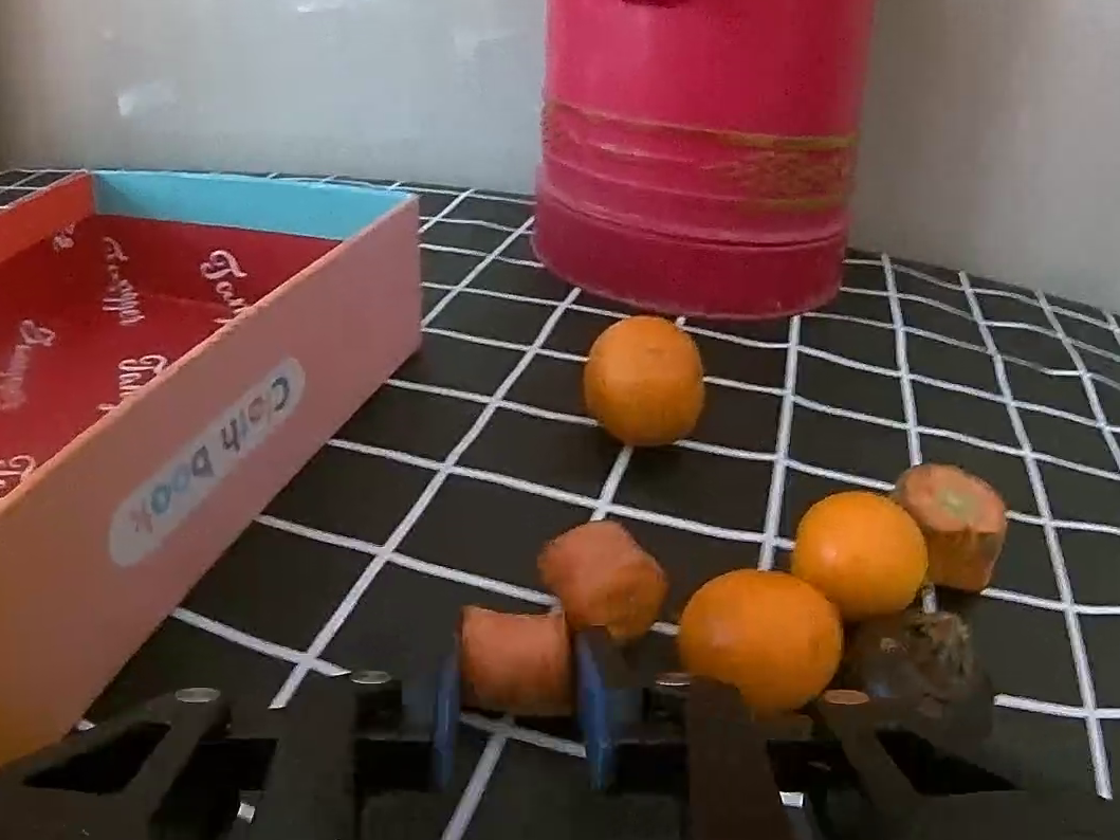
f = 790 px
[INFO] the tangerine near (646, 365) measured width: 0.034 metres.
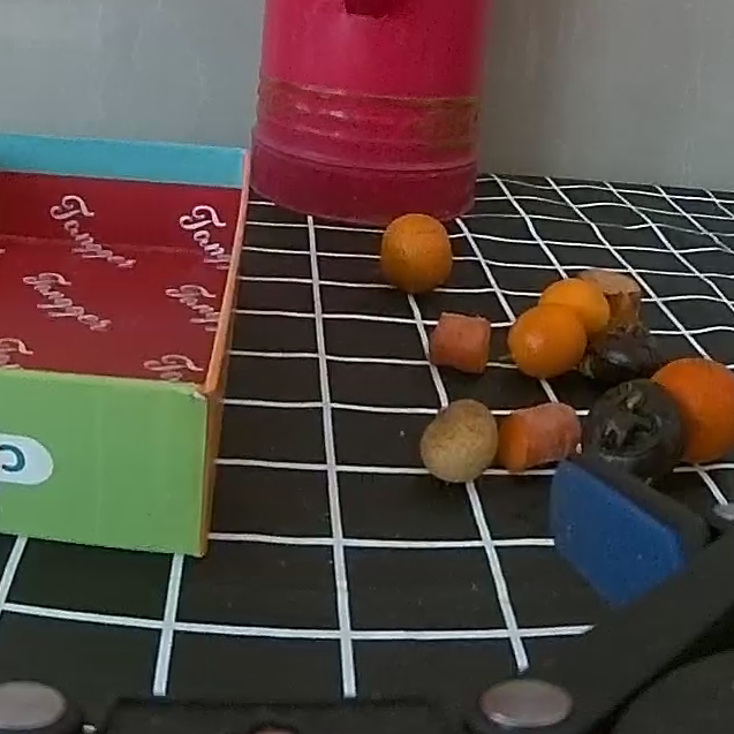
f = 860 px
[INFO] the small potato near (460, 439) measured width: 0.028 metres.
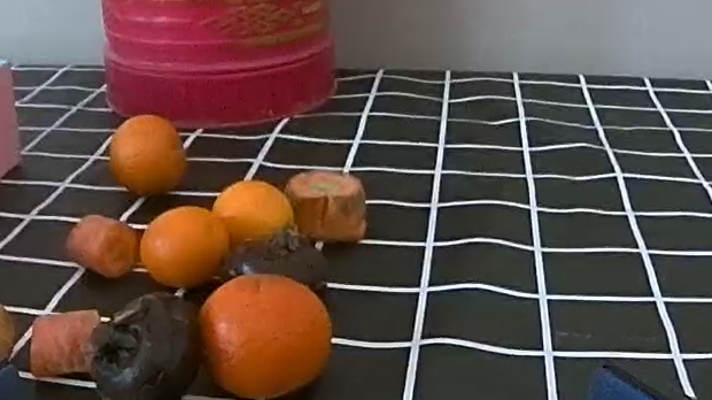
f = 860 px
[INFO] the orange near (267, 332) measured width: 0.040 metres.
